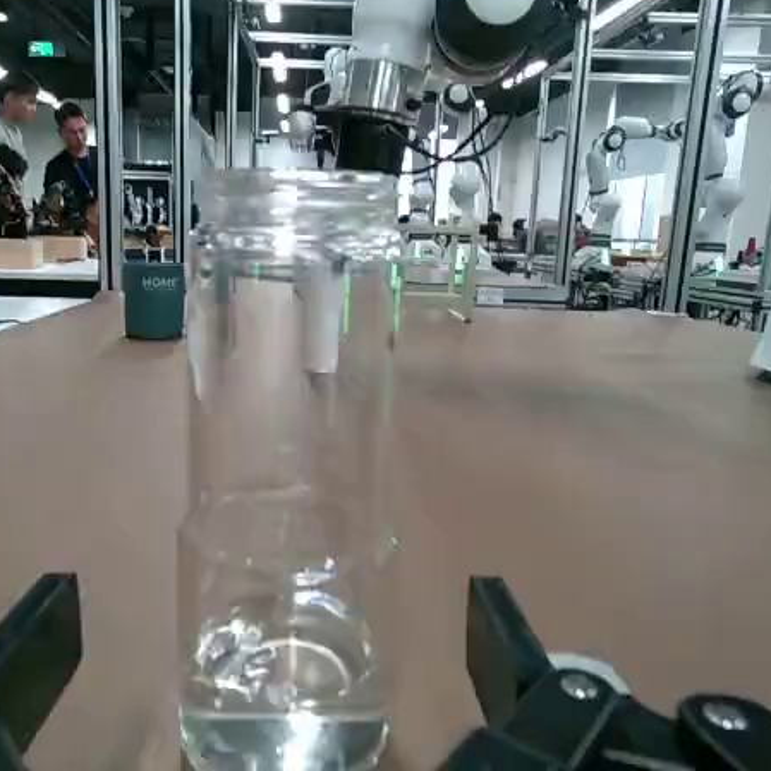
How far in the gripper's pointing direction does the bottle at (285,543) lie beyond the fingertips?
0.4 in.

